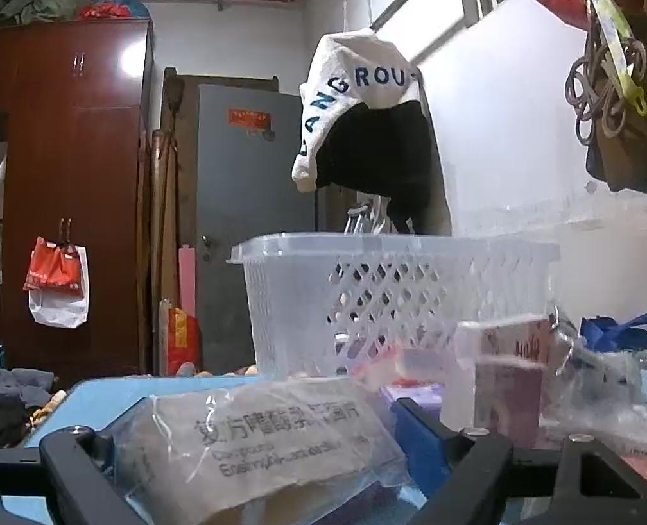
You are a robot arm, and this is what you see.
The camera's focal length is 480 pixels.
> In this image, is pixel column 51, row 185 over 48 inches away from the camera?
Yes.
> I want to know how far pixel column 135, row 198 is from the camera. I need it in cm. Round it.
236 centimetres.
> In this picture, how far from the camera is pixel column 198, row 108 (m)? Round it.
2.78 metres.
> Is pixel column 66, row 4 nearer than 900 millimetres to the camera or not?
No.
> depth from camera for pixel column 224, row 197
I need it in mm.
2814 millimetres.
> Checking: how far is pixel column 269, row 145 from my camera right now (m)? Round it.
2.90 metres.
